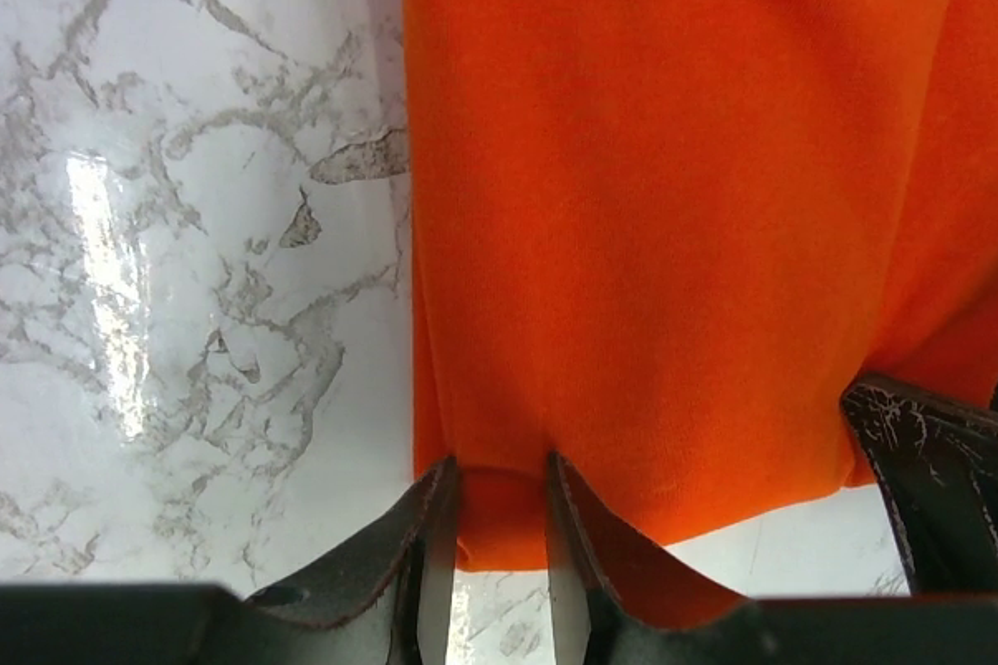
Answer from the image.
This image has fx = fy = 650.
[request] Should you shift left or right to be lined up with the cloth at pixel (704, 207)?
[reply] Right
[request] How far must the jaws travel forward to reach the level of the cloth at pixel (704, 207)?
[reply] About 44 millimeters
